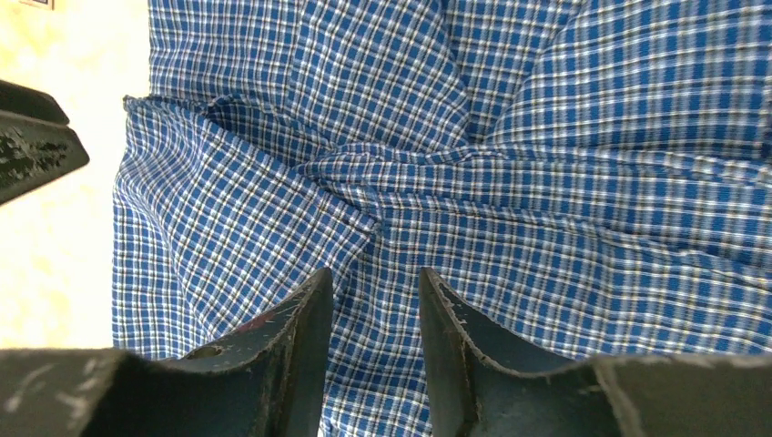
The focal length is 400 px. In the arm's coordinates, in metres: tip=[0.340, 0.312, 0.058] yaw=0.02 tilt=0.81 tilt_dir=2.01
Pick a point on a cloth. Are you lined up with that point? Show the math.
Cloth: at (518, 145)
Spot straight below the gripper: (386, 269)
Error right in the picture ≈ 0.048 m
Error up in the picture ≈ 0.049 m
Picture right, in the arm's axes = (cos(yaw), sin(yaw)) = (cos(0.02), sin(0.02)) = (1.000, 0.020)
Picture up, in the arm's axes = (-sin(yaw), cos(yaw)) = (-0.020, 1.000)
Move = error right · picture right + error up · picture up = 0.048 · (1.000, 0.020) + 0.049 · (-0.020, 1.000) = (0.047, 0.050) m
Goal = tip + move = (0.340, 0.312) + (0.047, 0.050) = (0.387, 0.362) m
Length of the move = √(0.047² + 0.050²) = 0.069 m
Lined up (within 0.02 m)? 0.069 ≥ 0.02, so no
